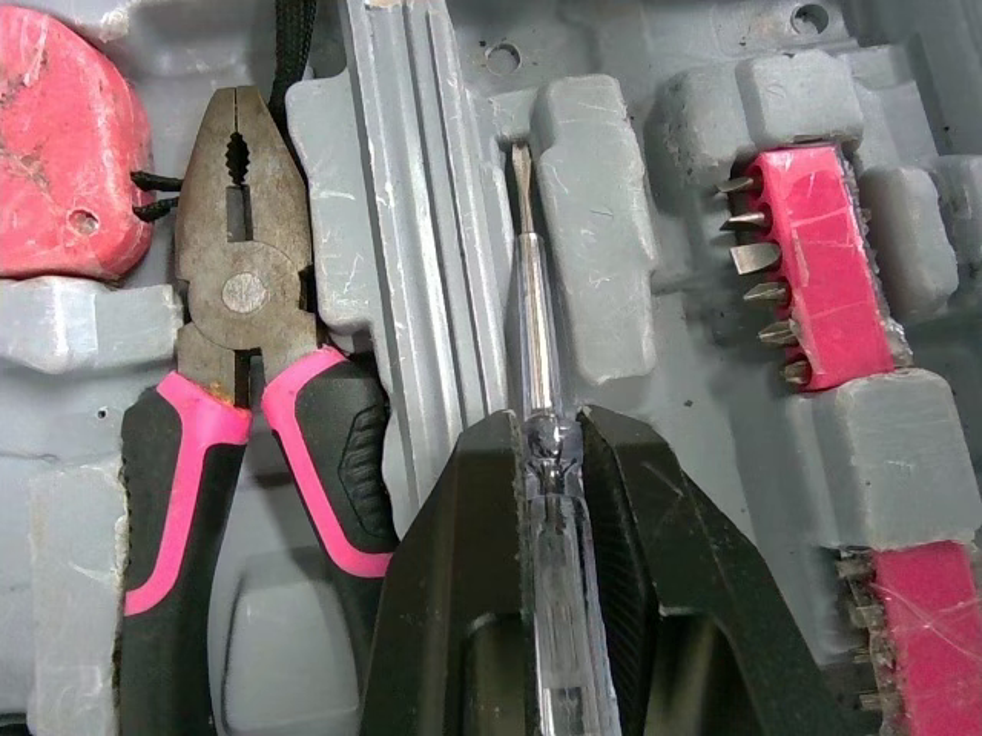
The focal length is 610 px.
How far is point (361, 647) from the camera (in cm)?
10.6
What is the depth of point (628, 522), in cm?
7.1
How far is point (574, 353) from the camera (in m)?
0.113
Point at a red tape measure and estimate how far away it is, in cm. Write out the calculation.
Position in the image: (62, 138)
Edges: (79, 34), (79, 276)
Apparent span = 276 - 34 = 242 px
Real span ≈ 5.0 cm
Depth = focal length · real span / apparent span = 610 · 5.0 / 242 = 12.6 cm
